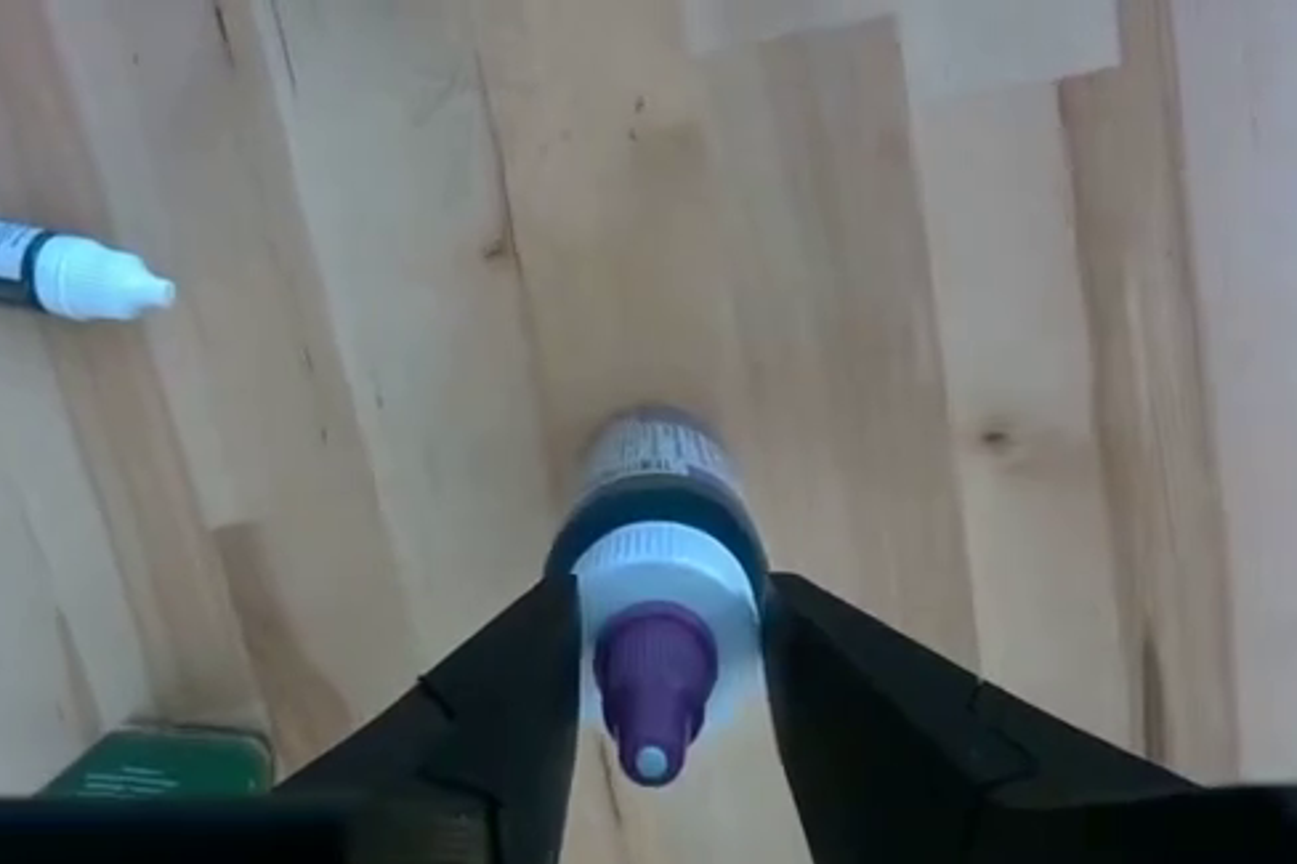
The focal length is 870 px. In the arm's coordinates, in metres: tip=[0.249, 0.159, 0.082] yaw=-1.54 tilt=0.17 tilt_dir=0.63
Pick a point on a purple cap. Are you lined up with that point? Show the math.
Purple cap: at (644, 697)
Going straight down, the gripper lands at: (690, 624)
Gap right in the image ≈ -0.005 m
Gap up in the image ≈ -0.002 m
Image right, in the arm's axes = (cos(yaw), sin(yaw)) = (cos(-1.54), sin(-1.54)) = (0.031, -1.000)
Image up, in the arm's axes = (-sin(yaw), cos(yaw)) = (1.000, 0.031)
Move = gap right × image right + gap up × image up = -0.005 × (0.031, -1.000) + (-0.002) × (1.000, 0.031) = (-0.002, 0.005) m
New position = tip + move = (0.249, 0.159) + (-0.002, 0.005) = (0.247, 0.164) m
Length of the move = √((-0.002)² + 0.005²) = 0.005 m
Lined up (within 0.02 m)? 0.005 < 0.02, so yes
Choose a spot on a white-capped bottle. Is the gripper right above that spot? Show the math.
White-capped bottle: at (41, 267)
Going straight down, the gripper lands at: (690, 624)
Gap right in the image ≈ -0.137 m
Gap up in the image ≈ 0.046 m
Image right, in the arm's axes = (cos(yaw), sin(yaw)) = (cos(-1.54), sin(-1.54)) = (0.031, -1.000)
Image up, in the arm's axes = (-sin(yaw), cos(yaw)) = (1.000, 0.031)
Move = gap right × image right + gap up × image up = -0.137 × (0.031, -1.000) + 0.046 × (1.000, 0.031) = (0.042, 0.138) m
New position = tip + move = (0.249, 0.159) + (0.042, 0.138) = (0.291, 0.297) m
Length of the move = √(0.042² + 0.138²) = 0.144 m
Lined up (within 0.02 m)? 0.144 ≥ 0.02, so no
